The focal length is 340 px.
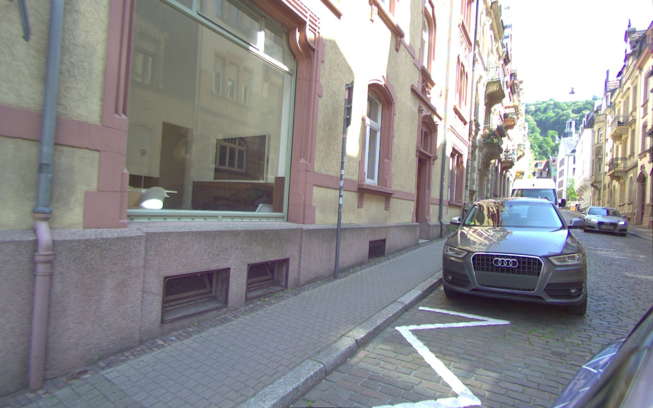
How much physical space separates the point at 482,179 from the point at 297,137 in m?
18.7

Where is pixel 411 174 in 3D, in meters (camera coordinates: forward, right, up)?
(9.36, 2.47, 0.67)

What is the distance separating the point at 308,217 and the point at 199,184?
4.47 m

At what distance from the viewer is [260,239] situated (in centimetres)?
430

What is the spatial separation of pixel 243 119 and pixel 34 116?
559 centimetres

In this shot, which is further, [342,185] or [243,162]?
[243,162]

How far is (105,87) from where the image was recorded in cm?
284

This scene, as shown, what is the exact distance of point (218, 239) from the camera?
3751mm

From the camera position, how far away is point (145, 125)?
7.75 meters

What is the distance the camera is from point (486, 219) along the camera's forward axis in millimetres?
6655

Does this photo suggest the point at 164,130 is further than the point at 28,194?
Yes

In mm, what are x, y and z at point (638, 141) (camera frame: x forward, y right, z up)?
(25875, 24263, 4286)

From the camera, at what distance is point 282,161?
18.2 ft

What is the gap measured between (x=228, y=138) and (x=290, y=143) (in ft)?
10.6

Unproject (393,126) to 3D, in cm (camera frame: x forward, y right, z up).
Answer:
(816, 172, 171)

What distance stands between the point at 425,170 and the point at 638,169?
25.4m

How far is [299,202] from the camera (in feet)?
17.2

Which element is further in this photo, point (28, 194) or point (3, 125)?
point (28, 194)

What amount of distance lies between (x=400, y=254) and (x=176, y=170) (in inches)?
278

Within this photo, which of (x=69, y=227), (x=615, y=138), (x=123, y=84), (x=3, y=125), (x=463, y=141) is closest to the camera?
(x=3, y=125)

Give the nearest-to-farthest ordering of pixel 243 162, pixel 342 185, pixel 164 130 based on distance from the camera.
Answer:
pixel 342 185, pixel 243 162, pixel 164 130

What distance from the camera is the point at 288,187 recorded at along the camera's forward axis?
5376 mm

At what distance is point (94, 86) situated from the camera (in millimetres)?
2781
